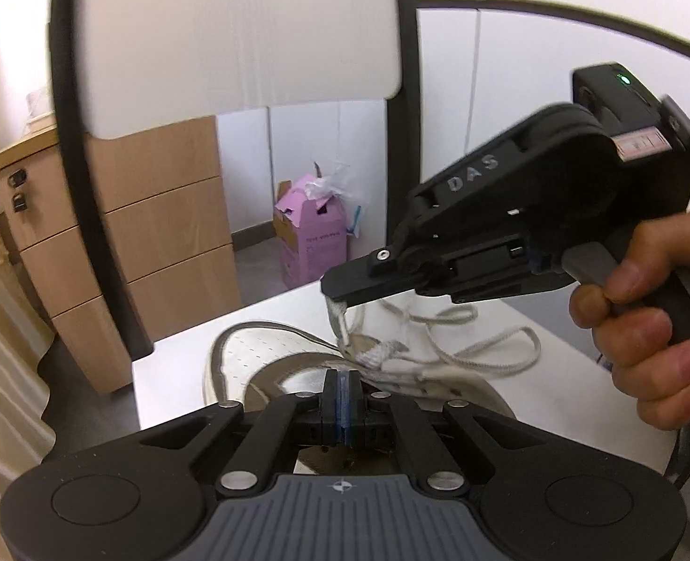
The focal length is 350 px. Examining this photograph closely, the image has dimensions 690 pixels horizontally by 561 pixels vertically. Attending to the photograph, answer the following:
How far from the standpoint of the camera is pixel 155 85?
0.671 feet

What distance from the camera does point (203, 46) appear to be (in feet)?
0.69

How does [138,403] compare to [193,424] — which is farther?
[138,403]

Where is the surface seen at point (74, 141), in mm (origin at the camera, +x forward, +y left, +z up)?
(179, 191, 101)

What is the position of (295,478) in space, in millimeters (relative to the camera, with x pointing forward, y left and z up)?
(59, 9, -37)

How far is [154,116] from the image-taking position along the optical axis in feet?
0.70

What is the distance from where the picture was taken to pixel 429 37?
1.643ft

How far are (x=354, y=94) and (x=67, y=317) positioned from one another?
60.3cm

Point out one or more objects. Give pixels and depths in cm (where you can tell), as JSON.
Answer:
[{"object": "shoe", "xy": [272, 356]}, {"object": "lace", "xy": [483, 352]}, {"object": "table", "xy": [182, 380], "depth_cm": 25.3}]

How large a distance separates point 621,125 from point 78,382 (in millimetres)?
1026

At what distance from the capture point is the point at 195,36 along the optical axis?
20.3 centimetres

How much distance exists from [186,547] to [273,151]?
1.17 m

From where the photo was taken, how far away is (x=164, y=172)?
521mm

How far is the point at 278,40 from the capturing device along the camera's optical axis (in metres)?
0.24

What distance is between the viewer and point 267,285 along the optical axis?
3.444ft

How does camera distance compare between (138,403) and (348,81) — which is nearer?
(138,403)

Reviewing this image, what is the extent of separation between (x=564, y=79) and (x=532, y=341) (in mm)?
372

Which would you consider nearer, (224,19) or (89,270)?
(224,19)
